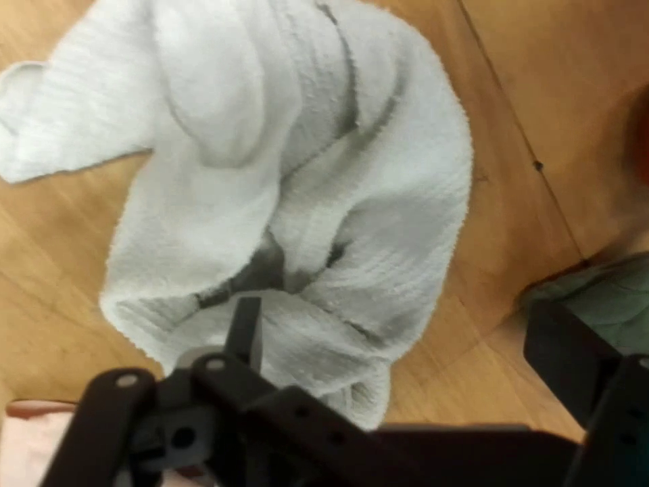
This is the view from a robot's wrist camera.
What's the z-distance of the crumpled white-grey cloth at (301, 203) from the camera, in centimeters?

20

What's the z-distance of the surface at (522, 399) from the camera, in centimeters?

31

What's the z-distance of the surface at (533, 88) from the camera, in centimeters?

26

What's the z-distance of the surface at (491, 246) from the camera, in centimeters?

28

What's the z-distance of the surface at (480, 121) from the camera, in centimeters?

26

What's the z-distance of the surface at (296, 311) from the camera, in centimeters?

20

